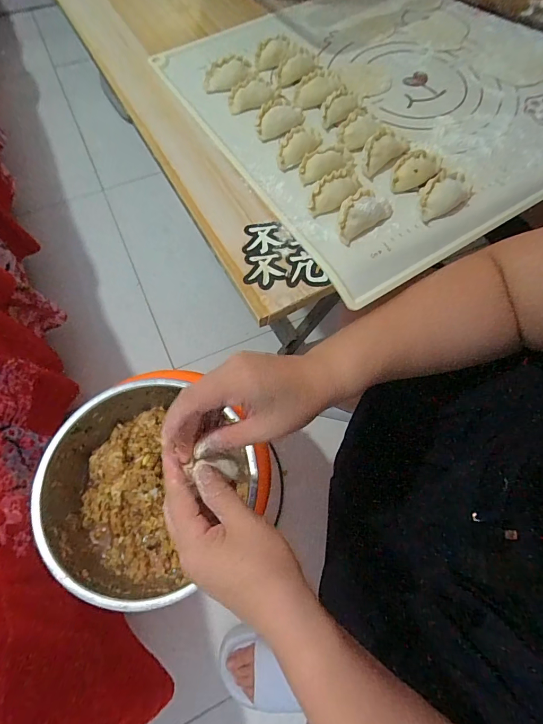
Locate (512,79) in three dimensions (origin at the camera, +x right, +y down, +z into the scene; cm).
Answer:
(27.4, -32.1, 43.5)

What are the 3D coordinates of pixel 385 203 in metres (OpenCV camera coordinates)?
(0.105, -0.146, 0.352)

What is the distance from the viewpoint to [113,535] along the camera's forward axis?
1.404ft

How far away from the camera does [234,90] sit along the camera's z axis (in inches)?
15.93

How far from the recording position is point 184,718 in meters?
0.614

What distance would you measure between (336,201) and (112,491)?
0.390 metres

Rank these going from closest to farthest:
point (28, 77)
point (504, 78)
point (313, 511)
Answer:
point (504, 78), point (313, 511), point (28, 77)

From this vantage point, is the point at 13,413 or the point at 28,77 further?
the point at 28,77

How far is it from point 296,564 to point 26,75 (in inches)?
64.96

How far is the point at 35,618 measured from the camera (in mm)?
443

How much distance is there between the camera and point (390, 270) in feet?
1.113

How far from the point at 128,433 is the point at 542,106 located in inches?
23.63

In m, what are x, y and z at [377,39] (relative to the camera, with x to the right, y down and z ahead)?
(0.130, -0.394, 0.466)

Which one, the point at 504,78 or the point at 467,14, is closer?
the point at 504,78

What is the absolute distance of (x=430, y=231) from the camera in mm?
353

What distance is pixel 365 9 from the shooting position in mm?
493

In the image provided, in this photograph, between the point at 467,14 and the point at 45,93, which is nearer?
the point at 467,14

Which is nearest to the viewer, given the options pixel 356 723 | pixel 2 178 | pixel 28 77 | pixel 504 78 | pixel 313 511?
pixel 356 723

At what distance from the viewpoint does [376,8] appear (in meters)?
0.498

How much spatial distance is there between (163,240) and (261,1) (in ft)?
1.949

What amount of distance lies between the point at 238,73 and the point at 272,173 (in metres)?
0.149

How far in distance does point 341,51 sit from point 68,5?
0.370m

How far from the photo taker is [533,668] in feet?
0.977
